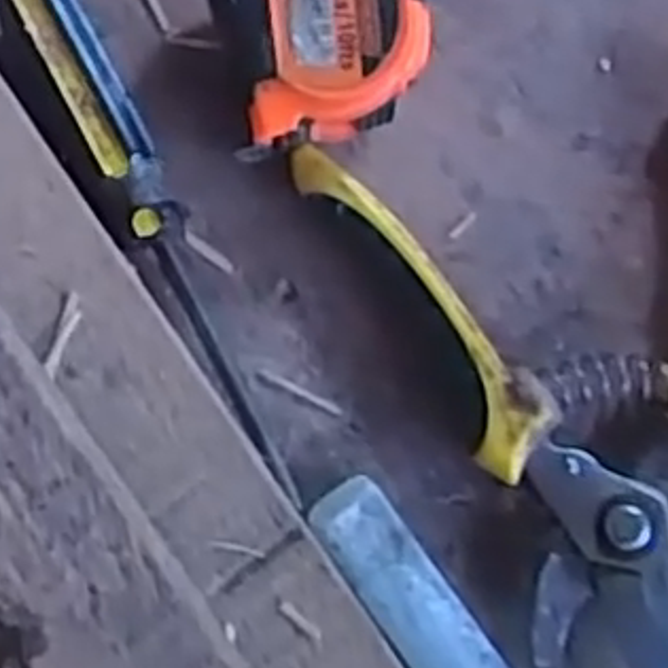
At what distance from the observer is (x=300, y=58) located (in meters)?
0.36

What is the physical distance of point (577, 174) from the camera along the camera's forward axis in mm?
402

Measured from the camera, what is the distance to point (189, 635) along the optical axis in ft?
0.95

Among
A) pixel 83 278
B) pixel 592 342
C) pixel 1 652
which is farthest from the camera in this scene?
pixel 592 342

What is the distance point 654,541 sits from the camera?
37.3 cm

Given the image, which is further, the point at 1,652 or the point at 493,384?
the point at 493,384

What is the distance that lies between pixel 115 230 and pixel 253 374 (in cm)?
5.8

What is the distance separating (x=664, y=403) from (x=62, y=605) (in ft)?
0.60

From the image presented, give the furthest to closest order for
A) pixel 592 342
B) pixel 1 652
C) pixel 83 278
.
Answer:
pixel 592 342
pixel 83 278
pixel 1 652

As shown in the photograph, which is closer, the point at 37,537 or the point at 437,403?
the point at 37,537

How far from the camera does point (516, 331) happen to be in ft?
1.29

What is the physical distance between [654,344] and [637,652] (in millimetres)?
85

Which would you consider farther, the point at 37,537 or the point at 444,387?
the point at 444,387

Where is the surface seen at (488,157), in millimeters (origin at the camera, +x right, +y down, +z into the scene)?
(47, -54, 396)

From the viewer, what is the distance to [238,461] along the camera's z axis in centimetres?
35.2

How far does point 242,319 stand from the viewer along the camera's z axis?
38.3 centimetres

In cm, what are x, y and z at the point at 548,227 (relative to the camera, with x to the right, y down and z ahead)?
(6.4, -3.2, 39.6)

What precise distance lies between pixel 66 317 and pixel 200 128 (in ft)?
0.26

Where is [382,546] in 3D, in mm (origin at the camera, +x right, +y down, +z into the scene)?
(13, 59, 375)

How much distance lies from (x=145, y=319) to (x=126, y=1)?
0.11 m

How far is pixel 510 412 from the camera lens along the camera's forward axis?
0.37m

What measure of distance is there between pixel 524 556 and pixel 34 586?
0.15 m

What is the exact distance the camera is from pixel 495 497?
1.267 feet
